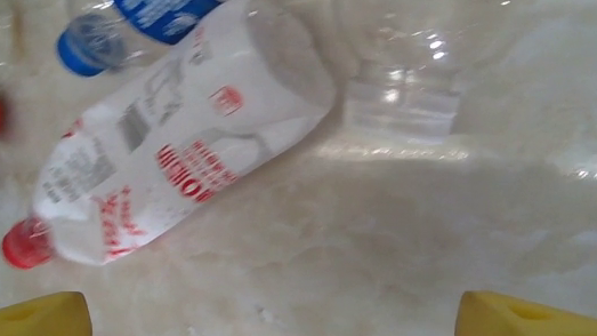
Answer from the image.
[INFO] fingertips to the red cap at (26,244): 24.5 centimetres
